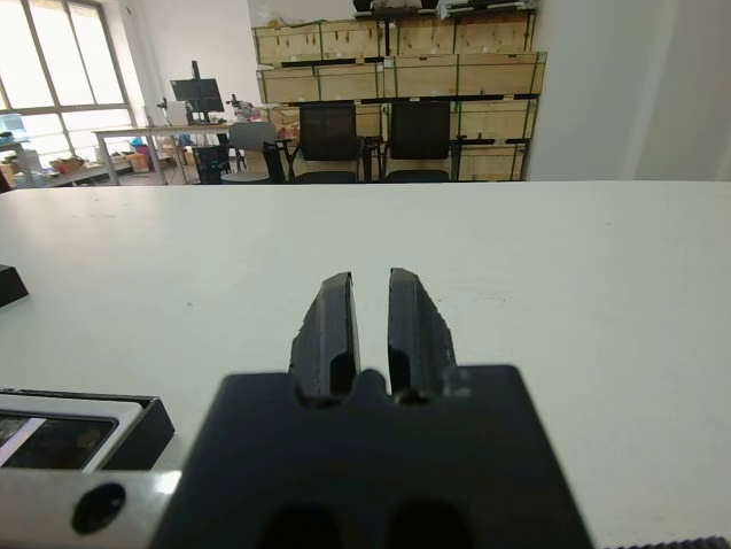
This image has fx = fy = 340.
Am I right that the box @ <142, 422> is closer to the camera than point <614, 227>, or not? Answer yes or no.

yes

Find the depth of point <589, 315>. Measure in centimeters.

around 21.6cm

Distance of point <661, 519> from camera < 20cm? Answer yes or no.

yes

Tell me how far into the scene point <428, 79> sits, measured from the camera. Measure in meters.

around 2.367m

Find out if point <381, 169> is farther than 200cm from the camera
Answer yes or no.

yes

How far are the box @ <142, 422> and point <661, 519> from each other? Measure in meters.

around 0.186m

